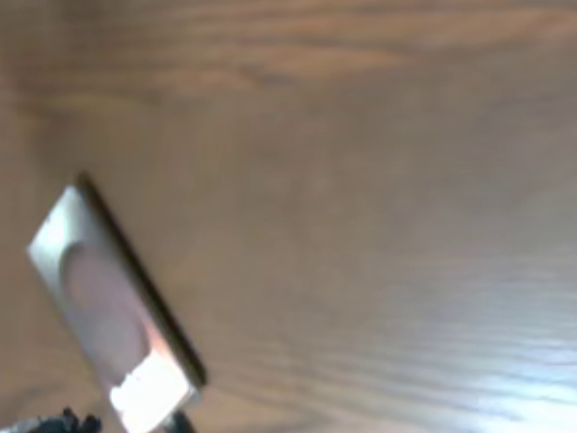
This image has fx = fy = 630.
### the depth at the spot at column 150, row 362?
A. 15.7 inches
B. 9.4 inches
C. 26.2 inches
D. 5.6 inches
A

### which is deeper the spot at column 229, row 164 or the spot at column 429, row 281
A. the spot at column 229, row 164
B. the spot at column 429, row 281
A

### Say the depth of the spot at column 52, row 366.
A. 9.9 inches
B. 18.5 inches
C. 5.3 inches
B

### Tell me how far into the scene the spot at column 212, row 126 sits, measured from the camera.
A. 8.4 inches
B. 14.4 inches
B

